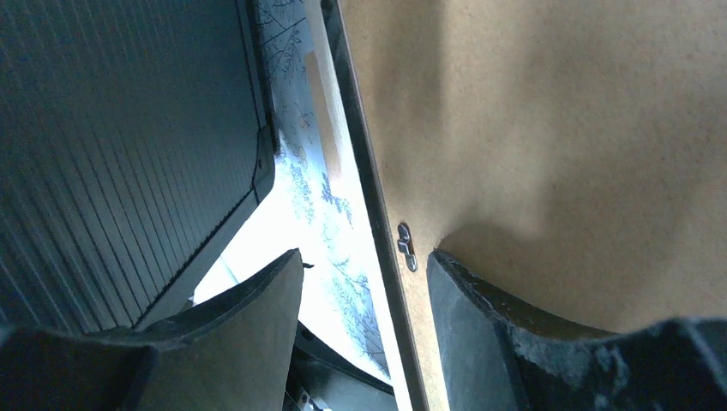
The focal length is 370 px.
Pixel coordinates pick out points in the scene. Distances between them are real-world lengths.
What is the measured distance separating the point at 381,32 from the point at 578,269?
4.27 inches

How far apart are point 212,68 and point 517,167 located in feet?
0.512

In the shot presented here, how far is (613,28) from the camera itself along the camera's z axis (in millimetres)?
82

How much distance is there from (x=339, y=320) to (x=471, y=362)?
8.81 inches

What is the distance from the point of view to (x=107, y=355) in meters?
0.043

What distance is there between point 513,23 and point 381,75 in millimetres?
62

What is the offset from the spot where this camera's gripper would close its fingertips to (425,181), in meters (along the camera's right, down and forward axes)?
(0.024, -0.029, 0.000)

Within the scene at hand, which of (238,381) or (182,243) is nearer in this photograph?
(238,381)

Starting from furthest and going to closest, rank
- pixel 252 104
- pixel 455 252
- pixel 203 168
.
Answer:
1. pixel 252 104
2. pixel 203 168
3. pixel 455 252

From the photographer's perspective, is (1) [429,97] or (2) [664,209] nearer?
(2) [664,209]

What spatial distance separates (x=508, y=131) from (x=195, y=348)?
0.324ft

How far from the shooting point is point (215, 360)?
2.54 inches

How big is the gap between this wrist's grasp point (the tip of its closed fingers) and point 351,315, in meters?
0.140

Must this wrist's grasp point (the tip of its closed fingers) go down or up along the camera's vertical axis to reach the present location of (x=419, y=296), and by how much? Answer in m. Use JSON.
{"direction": "down", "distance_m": 0.023}

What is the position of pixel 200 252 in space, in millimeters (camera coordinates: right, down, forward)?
(-75, 19, 165)

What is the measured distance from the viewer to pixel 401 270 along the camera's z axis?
0.598 feet

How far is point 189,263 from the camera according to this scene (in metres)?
0.158

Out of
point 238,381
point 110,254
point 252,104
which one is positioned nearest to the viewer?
point 238,381

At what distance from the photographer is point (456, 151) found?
0.131m

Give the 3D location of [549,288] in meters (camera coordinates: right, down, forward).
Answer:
(0.058, 0.025, 0.118)

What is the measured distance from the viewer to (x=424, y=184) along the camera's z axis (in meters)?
0.151

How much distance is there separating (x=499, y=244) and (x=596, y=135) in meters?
0.049

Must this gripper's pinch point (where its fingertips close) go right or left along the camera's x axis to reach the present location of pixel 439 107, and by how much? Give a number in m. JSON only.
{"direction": "right", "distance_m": 0.026}

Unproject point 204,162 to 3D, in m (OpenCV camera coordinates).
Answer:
(-0.077, -0.023, 0.175)

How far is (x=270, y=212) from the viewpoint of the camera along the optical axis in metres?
0.377

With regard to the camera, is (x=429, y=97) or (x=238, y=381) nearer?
(x=238, y=381)

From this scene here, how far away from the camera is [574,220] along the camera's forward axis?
0.104 meters
